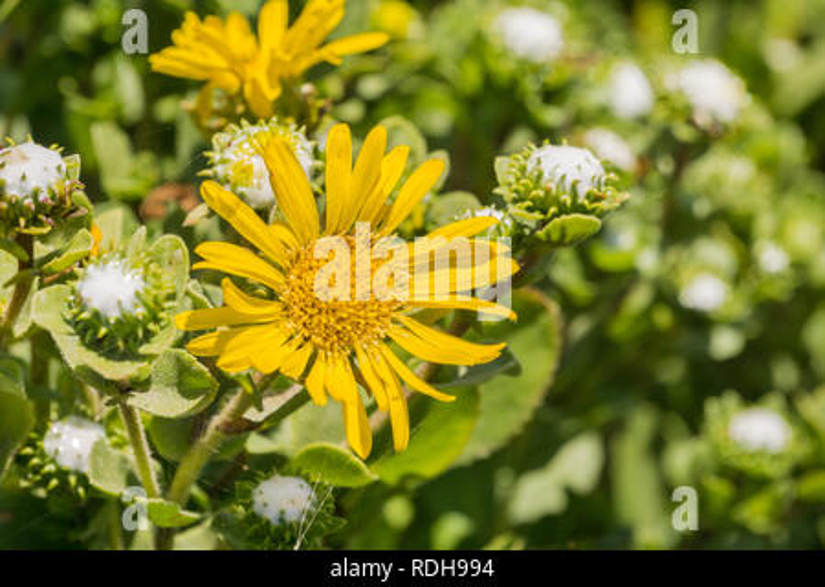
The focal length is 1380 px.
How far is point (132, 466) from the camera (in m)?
0.202
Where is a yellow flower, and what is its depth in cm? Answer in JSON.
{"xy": [360, 316], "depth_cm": 19.2}
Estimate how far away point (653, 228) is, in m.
0.281
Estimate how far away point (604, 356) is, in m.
0.292
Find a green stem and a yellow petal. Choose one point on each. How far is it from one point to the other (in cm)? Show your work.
Green stem: pixel (206, 446), depth ≈ 19.6 cm
Yellow petal: pixel (440, 345), depth ≈ 18.9 cm
Difference across the image ≈ 3.6 cm
Depth difference = 19.6 - 18.9 = 0.7 cm
Straight-line distance = √(difference across the image² + depth difference²) = √(3.6² + 0.7²) = 3.7 cm
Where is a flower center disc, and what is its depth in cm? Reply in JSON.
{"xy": [332, 301], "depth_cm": 19.0}
